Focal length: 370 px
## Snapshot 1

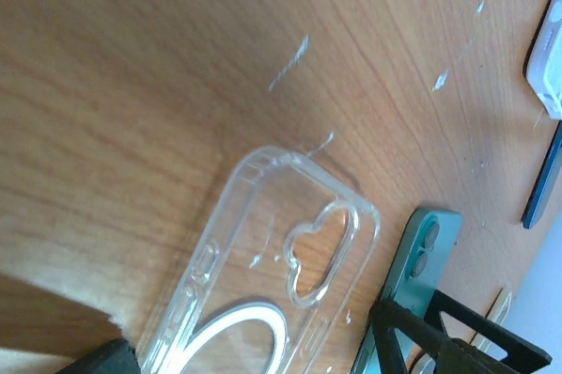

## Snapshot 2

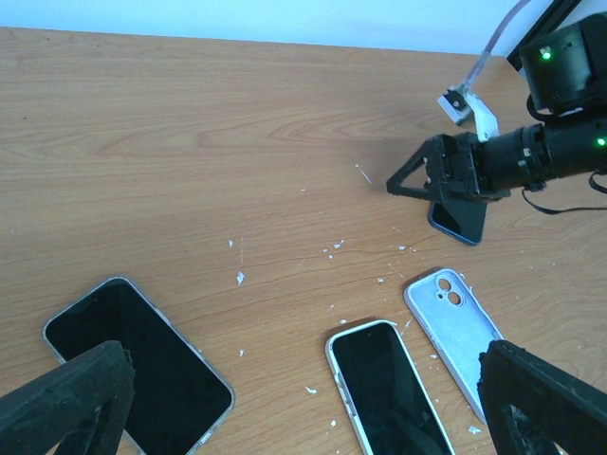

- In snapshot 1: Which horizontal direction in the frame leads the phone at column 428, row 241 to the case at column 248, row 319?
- left
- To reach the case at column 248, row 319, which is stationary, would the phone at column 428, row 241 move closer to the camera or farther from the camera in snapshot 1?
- closer
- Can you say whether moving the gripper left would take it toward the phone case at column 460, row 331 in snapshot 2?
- no
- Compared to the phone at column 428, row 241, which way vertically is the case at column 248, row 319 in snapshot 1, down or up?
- down
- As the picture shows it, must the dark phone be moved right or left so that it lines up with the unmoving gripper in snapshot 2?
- left
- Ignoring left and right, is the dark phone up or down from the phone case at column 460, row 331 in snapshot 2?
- up
